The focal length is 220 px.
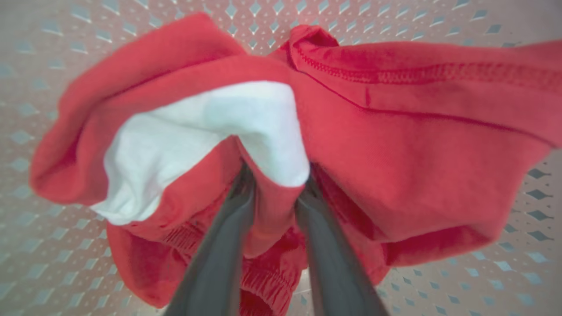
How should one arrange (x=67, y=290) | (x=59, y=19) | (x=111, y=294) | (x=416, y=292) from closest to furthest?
(x=59, y=19) → (x=67, y=290) → (x=111, y=294) → (x=416, y=292)

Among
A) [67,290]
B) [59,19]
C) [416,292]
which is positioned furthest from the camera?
[416,292]

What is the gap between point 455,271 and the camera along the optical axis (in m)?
0.153

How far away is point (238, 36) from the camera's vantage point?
128 millimetres

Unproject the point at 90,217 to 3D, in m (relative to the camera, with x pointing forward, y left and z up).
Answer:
(0.124, 0.114, -0.040)

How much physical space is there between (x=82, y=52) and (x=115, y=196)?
72 millimetres

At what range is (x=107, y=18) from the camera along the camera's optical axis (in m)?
0.091

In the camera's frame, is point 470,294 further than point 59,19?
Yes

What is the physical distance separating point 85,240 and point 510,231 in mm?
264

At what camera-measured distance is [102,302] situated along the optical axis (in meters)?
0.122

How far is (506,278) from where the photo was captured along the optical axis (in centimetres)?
12.7

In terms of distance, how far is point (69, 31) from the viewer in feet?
0.284

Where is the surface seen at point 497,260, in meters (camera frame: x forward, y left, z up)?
(0.135, -0.146, -0.074)

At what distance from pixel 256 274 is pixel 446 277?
0.145 metres

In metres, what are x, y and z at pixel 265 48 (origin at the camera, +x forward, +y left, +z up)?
(0.144, 0.010, 0.069)

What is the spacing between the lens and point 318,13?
0.400 ft

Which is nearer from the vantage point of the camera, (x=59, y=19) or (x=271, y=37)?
(x=59, y=19)

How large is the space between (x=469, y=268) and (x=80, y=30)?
27.0 centimetres

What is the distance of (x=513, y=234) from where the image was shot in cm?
12.9

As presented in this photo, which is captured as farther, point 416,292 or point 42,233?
point 416,292

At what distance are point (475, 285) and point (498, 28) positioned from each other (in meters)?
0.163

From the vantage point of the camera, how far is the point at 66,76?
0.100 meters
